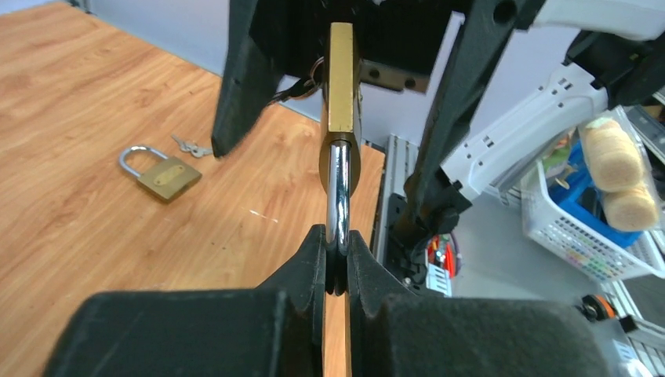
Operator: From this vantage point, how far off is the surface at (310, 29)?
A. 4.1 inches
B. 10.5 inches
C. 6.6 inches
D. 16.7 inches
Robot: C
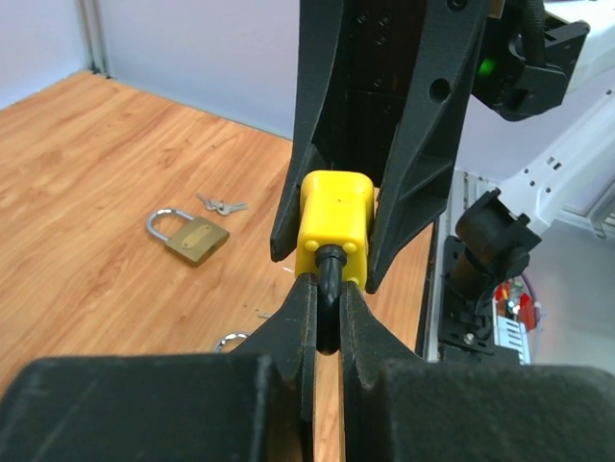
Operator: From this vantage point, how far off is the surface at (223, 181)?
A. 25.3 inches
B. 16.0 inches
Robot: A
